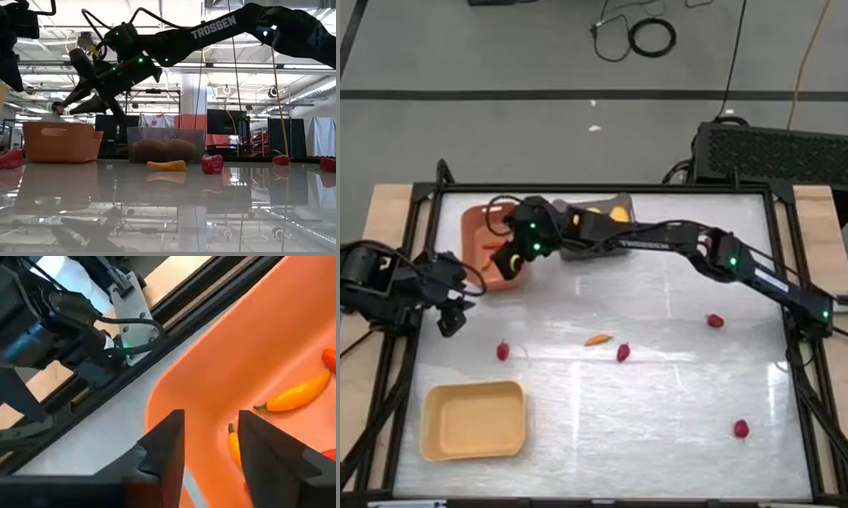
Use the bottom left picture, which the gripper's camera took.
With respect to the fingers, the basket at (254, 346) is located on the right.
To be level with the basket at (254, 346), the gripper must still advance 105 mm.
